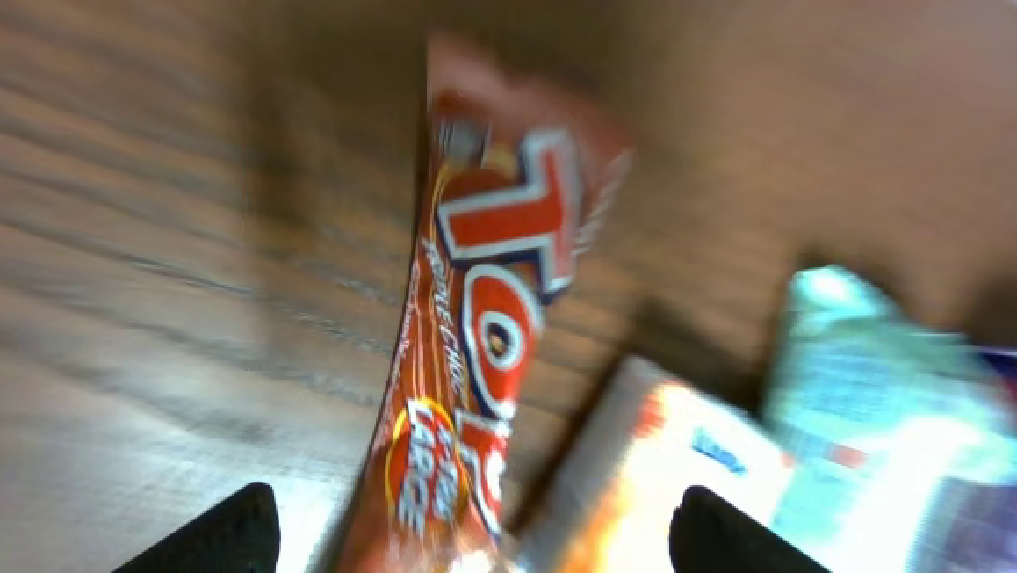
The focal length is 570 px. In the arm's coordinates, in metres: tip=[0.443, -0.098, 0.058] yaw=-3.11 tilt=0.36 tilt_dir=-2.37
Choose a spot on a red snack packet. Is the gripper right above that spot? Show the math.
Red snack packet: at (527, 150)
Where the gripper would land: (411, 404)
Gap right in the image ≈ 0.021 m
Gap up in the image ≈ 0.061 m
Image right, in the arm's axes = (cos(yaw), sin(yaw)) = (cos(-3.11), sin(-3.11)) = (-1.000, -0.032)
Image up, in the arm's axes = (-sin(yaw), cos(yaw)) = (0.032, -1.000)
Move = gap right × image right + gap up × image up = 0.021 × (-1.000, -0.032) + 0.061 × (0.032, -1.000) = (-0.019, -0.062) m
Goal = tip + move = (0.443, -0.098) + (-0.019, -0.062) = (0.424, -0.160) m
Distance to move = √((-0.019)² + (-0.062)²) = 0.065 m
Lined up (within 0.02 m)? 0.065 ≥ 0.02, so no
